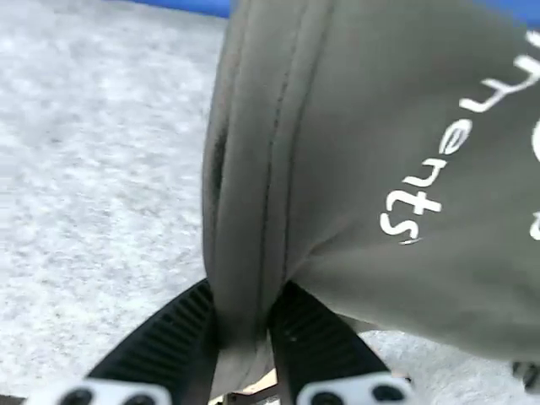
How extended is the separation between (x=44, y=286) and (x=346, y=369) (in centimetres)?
13.7

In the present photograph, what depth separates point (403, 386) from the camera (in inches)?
2.95

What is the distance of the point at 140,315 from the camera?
180 millimetres

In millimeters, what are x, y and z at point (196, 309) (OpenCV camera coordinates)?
(-17, 29, 103)

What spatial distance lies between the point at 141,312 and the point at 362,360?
0.124 m

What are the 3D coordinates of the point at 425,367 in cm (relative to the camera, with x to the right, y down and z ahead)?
(10.0, 10.2, 23.3)

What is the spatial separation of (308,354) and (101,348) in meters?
0.145

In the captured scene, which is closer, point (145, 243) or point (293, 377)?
point (293, 377)

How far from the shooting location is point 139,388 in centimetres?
7.3

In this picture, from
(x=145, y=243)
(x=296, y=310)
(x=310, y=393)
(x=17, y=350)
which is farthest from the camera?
(x=17, y=350)

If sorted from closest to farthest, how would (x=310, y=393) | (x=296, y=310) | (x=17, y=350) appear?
(x=310, y=393) < (x=296, y=310) < (x=17, y=350)

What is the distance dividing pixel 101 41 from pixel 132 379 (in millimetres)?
87

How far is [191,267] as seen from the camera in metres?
0.164

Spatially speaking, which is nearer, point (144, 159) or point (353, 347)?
point (353, 347)

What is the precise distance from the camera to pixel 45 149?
126 millimetres

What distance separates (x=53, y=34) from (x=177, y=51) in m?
0.033

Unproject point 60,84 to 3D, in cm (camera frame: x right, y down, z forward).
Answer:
(-5.9, -3.4, 11.3)

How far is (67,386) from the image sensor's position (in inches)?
2.87

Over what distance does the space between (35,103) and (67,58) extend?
1.9 centimetres

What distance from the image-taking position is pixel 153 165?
13.2 cm

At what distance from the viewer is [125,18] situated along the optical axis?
10.4 cm

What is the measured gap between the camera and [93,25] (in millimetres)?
104

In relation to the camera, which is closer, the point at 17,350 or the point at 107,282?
the point at 107,282
